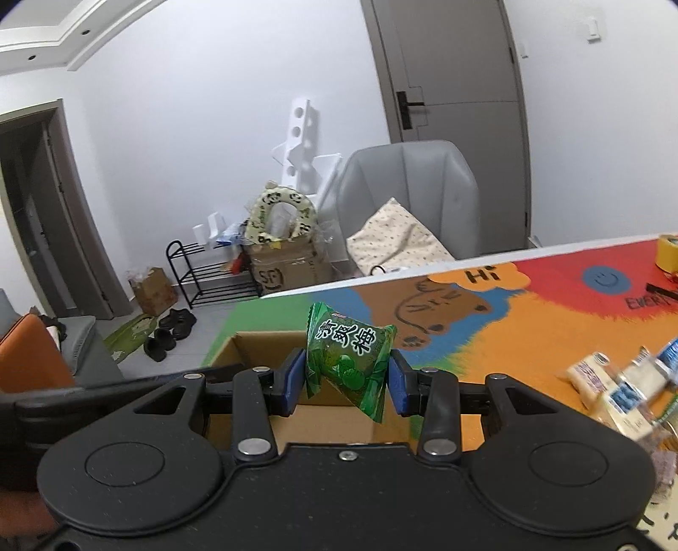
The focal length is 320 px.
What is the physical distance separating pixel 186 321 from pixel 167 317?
21.7 cm

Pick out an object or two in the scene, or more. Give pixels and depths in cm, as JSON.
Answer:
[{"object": "green snack packet", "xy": [350, 365], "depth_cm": 12.9}]

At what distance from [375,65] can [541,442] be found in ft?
6.416

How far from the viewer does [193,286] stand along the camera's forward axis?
7.538 feet

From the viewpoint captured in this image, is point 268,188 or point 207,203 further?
point 207,203

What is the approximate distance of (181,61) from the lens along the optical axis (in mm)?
1505

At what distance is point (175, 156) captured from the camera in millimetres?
1833

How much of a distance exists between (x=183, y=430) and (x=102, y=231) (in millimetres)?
2831

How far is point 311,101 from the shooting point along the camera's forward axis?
65.39 inches

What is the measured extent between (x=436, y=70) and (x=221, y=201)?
1.601 m

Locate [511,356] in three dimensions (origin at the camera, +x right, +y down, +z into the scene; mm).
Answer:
(189, 88, 325)

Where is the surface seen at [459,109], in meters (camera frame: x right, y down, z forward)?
(0.661, -1.012, 1.605)

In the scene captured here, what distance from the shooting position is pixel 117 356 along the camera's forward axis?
1.813 m

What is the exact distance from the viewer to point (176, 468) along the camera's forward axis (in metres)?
0.045

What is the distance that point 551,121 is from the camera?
4.143 feet

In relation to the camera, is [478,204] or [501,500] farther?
[478,204]

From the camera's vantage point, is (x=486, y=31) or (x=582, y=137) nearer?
(x=582, y=137)

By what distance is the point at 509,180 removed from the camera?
177.5 centimetres
